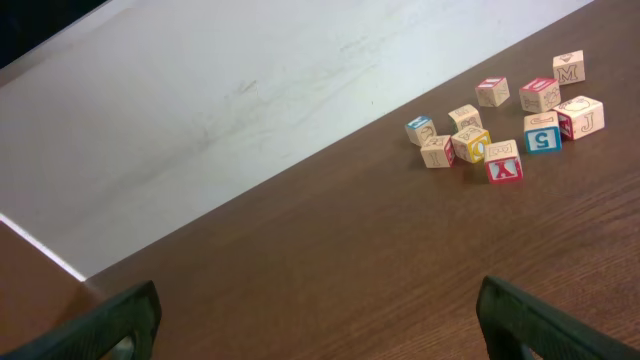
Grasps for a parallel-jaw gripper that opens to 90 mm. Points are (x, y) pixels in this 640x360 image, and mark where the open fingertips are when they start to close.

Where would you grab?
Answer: [[514, 142], [609, 114]]

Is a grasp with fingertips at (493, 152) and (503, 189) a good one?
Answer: Yes

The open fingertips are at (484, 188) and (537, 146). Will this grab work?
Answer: No

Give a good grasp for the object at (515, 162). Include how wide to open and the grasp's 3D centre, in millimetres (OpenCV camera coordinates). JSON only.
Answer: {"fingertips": [[478, 172], [533, 163]], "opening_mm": 52, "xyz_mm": [195, -13, 342]}

